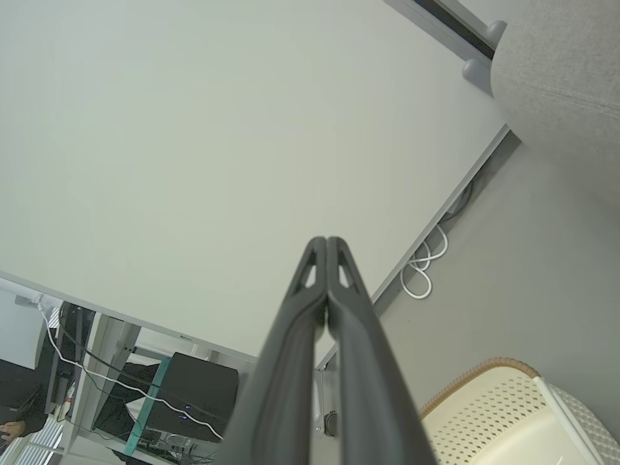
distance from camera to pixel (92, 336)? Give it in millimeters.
1079 millimeters.
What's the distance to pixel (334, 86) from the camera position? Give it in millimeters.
633 millimeters.
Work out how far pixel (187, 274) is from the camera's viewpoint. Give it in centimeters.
84.8 centimeters.
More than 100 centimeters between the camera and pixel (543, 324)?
No.
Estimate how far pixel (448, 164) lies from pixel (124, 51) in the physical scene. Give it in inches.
27.5 inches.
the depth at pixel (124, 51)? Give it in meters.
0.591 meters.
